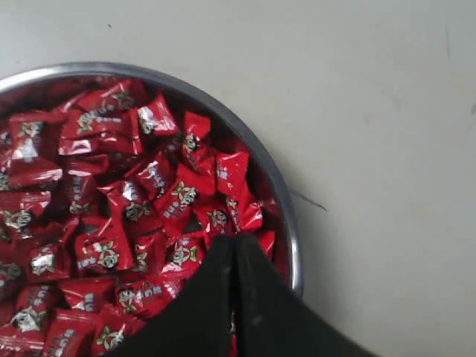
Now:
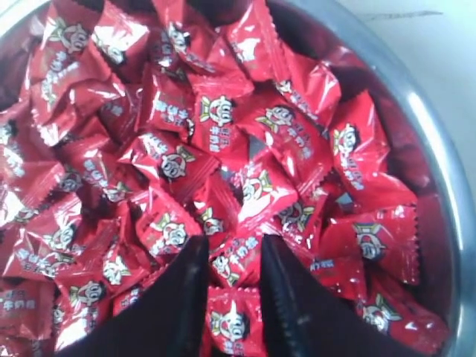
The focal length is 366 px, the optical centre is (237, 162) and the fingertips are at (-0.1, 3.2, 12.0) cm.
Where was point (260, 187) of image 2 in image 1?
[188, 256]
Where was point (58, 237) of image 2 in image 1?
[16, 217]
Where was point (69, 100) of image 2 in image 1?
[99, 136]
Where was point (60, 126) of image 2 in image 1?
[77, 146]
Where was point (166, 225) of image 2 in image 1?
[107, 250]
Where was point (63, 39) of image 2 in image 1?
[119, 100]
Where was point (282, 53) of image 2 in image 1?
[242, 186]
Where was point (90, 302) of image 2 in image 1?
[8, 278]
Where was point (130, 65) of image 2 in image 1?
[149, 138]
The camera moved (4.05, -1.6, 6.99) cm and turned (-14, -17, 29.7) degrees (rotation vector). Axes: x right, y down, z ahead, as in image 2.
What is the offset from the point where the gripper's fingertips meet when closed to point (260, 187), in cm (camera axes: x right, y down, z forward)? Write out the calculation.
Match in image 1: (188, 256)
Lens distortion: small
Corrected for the turn = (188, 256) rotated by (14, 17, -29.7) degrees = (323, 153)
Disparity in x = 323 - 260 = 63 px
Pixels from centre = 323 - 237 = 86 px
Depth = (focal length · move right - pixels from centre · move ahead) / disparity = (366 · 4.05 - 86 · 6.99) / 63 = (1482.3 - 601.14) / 63 = 881.16 / 63 = 14.0 cm
Right of the camera = (x - centre x) · depth / focal length = (260 - 237) · 14.0 / 366 = 0.9 cm
Down from the camera = (y - centre y) · depth / focal length = (187 - 162) · 14.0 / 366 = 1.0 cm
Offset = (right, down, depth) - fingertips = (0.9, 1.0, 14.0) - (-0.1, 3.2, 12.0) = (1.0, -2.2, 2.0) cm
Between the fingers? no
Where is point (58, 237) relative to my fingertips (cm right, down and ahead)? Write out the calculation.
Match in image 1: (16, 217)
Lens distortion: small
Corrected for the turn = (16, 217) rotated by (14, 17, -29.7) degrees = (172, 192)
Disparity in x = 172 - 58 = 114 px
Pixels from centre = 172 - 237 = -65 px
Depth = (focal length · move right - pixels from centre · move ahead) / disparity = (366 · 4.05 - (-65) · 6.99) / 114 = (1482.3 - (-454.35)) / 114 = 1936.65 / 114 = 17.0 cm
Right of the camera = (x - centre x) · depth / focal length = (58 - 237) · 17.0 / 366 = -8.3 cm
Down from the camera = (y - centre y) · depth / focal length = (237 - 162) · 17.0 / 366 = 3.5 cm
Offset = (right, down, depth) - fingertips = (-8.3, 3.5, 17.0) - (-0.1, 3.2, 12.0) = (-8.2, 0.3, 5.0) cm
Between the fingers? no
